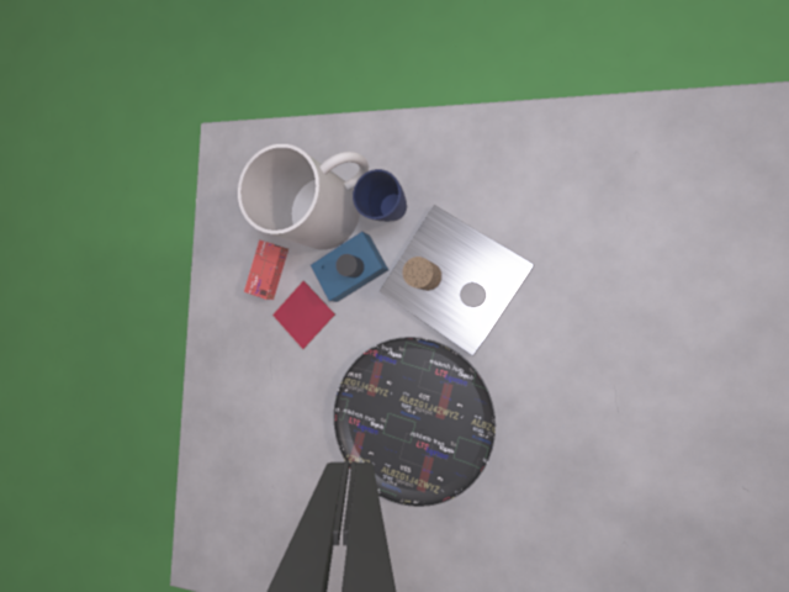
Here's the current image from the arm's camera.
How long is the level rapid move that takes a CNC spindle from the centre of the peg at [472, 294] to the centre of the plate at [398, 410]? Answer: 14.5 centimeters.
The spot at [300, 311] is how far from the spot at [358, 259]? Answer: 10.5 centimeters.
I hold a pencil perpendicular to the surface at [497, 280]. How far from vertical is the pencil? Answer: 0 deg.
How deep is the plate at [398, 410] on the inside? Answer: 1.1 centimeters.
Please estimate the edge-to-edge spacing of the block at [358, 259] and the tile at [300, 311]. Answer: 1.1 centimeters.
